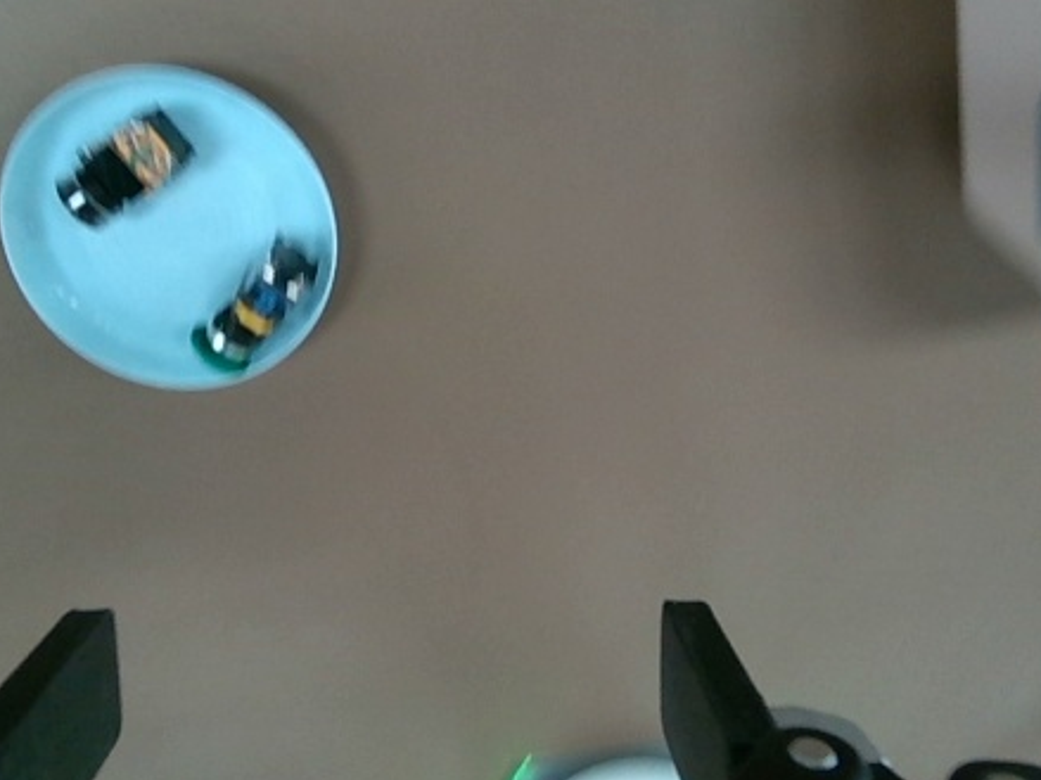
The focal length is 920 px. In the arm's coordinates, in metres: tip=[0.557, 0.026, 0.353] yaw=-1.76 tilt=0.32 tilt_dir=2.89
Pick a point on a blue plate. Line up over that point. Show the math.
Blue plate: at (138, 276)
Where the gripper would land: (443, 119)
Gap right in the image ≈ -0.179 m
Gap up in the image ≈ -0.087 m
Image right, in the arm's axes = (cos(yaw), sin(yaw)) = (cos(-1.76), sin(-1.76)) = (-0.188, -0.982)
Image up, in the arm's axes = (-sin(yaw), cos(yaw)) = (0.982, -0.188)
Move = gap right × image right + gap up × image up = -0.179 × (-0.188, -0.982) + (-0.087) × (0.982, -0.188) = (-0.052, 0.192) m
New position = tip + move = (0.557, 0.026) + (-0.052, 0.192) = (0.505, 0.218) m
Length of the move = √((-0.052)² + 0.192²) = 0.199 m
Lined up to begin with (within 0.02 m)? 0.199 ≥ 0.02, so no
